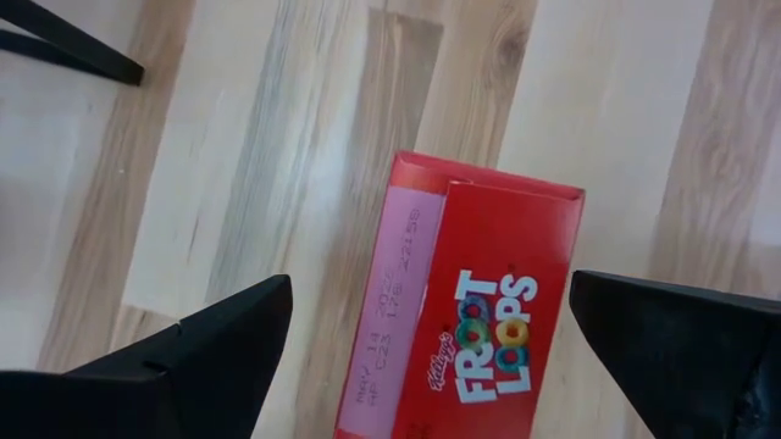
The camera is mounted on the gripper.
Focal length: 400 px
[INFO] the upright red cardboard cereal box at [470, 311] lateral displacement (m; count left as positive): -0.011
